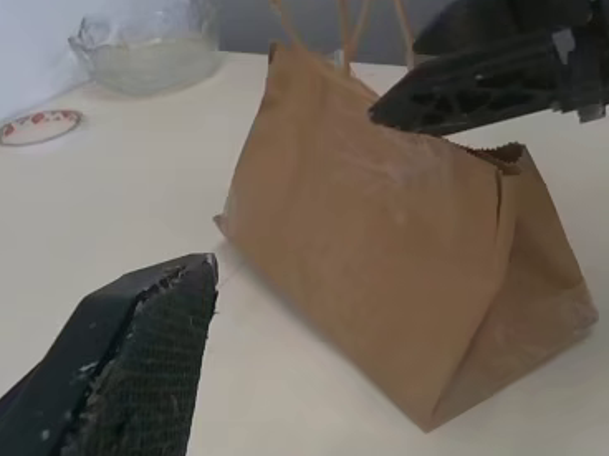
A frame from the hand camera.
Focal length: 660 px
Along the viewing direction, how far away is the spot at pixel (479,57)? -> roughly 20.1 cm
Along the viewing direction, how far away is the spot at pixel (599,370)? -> roughly 29.7 cm
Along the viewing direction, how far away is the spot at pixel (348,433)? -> roughly 29.9 cm
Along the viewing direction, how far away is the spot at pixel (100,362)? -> roughly 7.0 cm
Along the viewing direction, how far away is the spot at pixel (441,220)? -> roughly 28.0 cm
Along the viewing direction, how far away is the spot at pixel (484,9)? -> roughly 26.7 cm
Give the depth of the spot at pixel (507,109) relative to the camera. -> roughly 20.8 cm
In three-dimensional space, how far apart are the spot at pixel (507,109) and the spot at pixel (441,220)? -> roughly 8.1 cm
